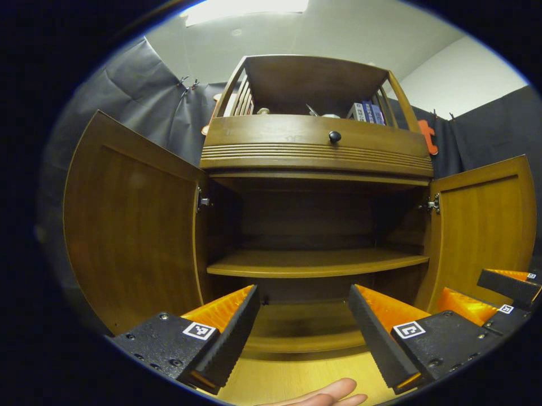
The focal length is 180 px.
(1) Let me know the depth of the shoe cabinet at (316,163). Measure in cm.
Solution: 29.6
(2) Could you estimate how far point (257,127) is from the camera in cm?
Solution: 32.0
(3) How far does the shoe cabinet at (316,163) sit from point (183,277) in cm?
Solution: 31.5
(4) Under 40 centimeters from the camera, point (367,201)? Reply YES or NO.
Solution: NO.
(5) Would you say point (327,109) or point (276,155) is farther from the camera?
Solution: point (327,109)
(6) Of point (259,158) and point (306,243), is the latter farther from the camera? Reply YES or NO.
Solution: YES.
(7) Under 10 centimeters from the camera, point (183,277)? Reply YES or NO.
Solution: NO.
